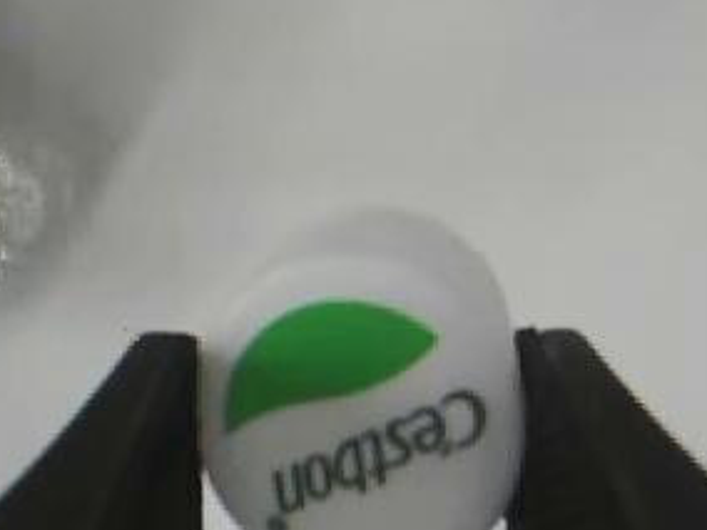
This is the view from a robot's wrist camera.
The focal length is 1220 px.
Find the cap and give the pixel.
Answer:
(359, 396)
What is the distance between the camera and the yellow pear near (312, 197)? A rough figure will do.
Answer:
Not in view
